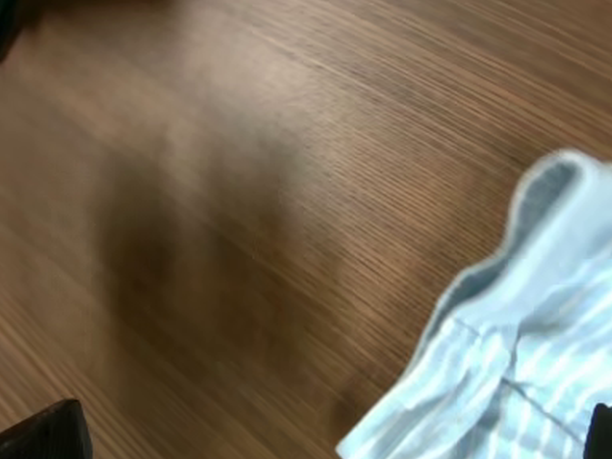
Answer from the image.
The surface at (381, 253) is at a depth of 26.1 centimeters.
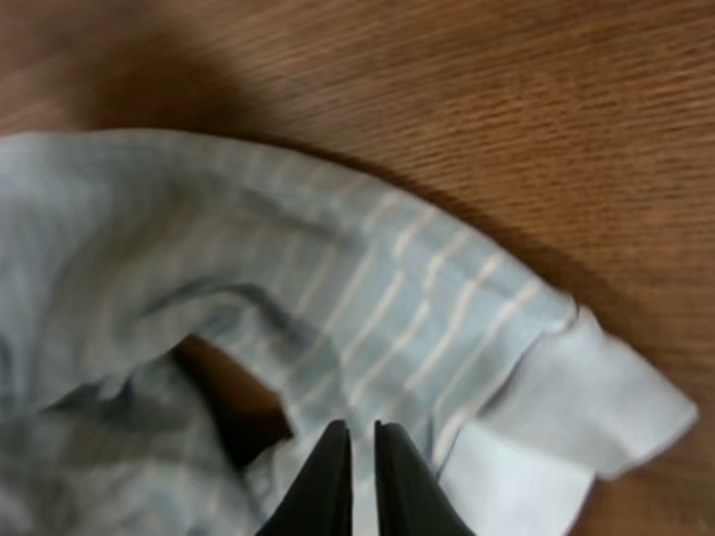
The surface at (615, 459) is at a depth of 11.2 centimeters.
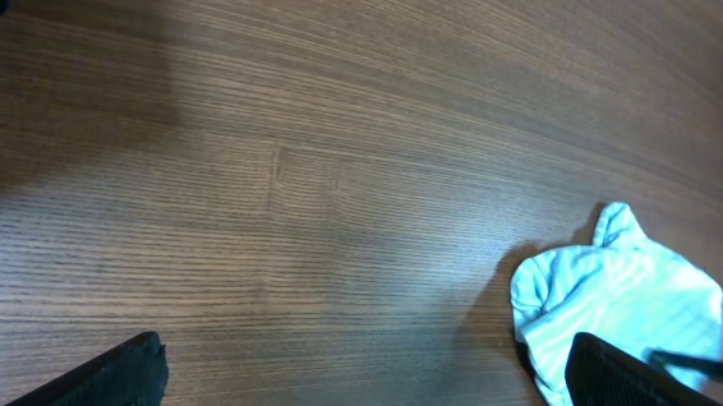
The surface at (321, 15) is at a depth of 25.5 centimeters.
